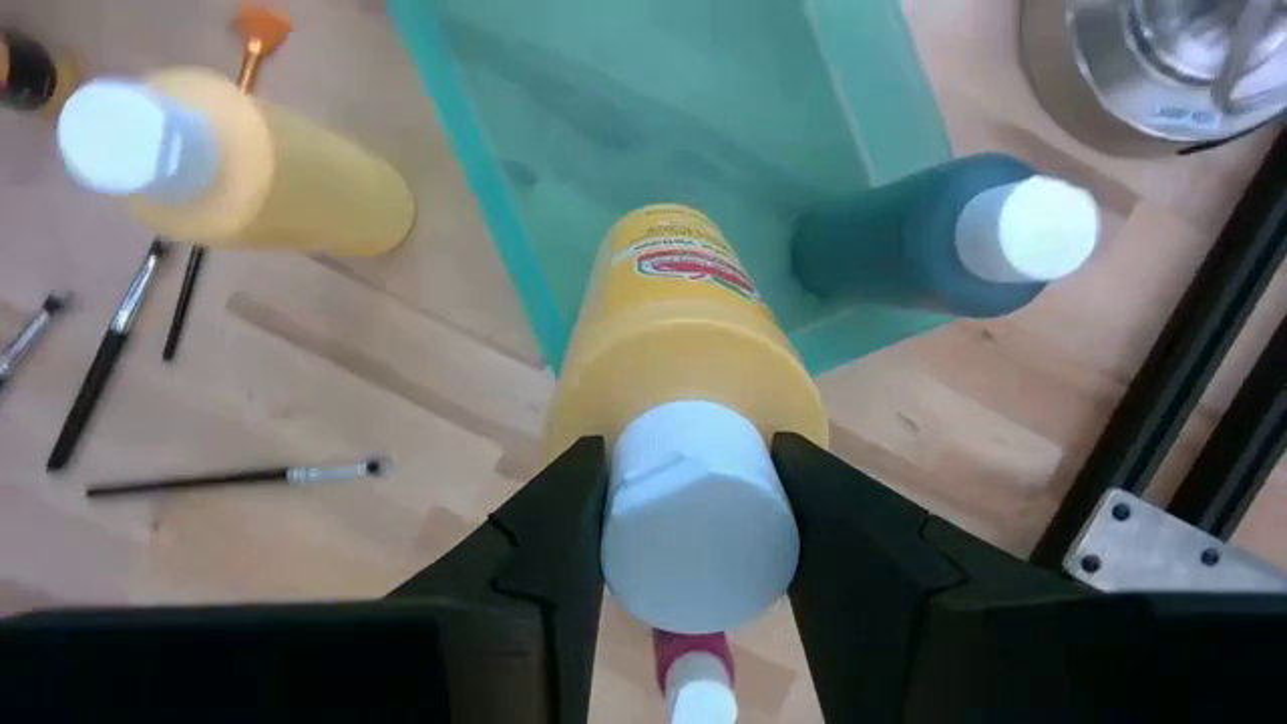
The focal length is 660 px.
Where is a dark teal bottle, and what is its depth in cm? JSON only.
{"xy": [954, 240], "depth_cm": 18.7}
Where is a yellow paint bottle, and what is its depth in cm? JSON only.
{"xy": [230, 171], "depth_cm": 18.3}
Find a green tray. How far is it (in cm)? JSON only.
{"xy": [745, 109], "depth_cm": 32.3}
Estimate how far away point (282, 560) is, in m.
0.34
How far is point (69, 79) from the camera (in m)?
0.31
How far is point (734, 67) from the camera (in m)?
0.32
